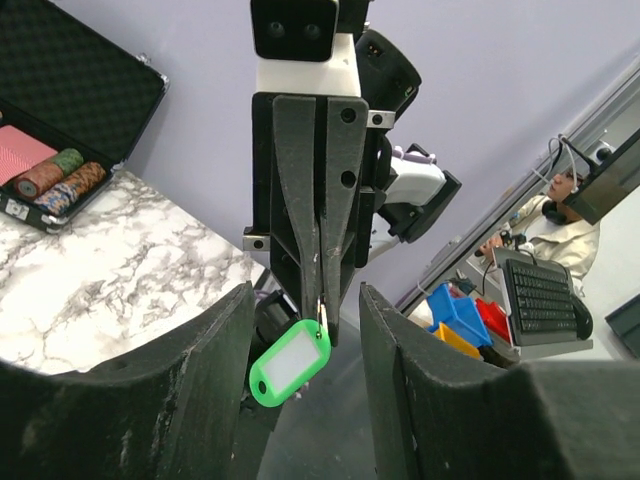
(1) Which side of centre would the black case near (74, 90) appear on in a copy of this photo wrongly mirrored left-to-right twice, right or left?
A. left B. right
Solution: A.
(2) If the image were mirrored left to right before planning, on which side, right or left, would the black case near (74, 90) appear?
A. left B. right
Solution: B.
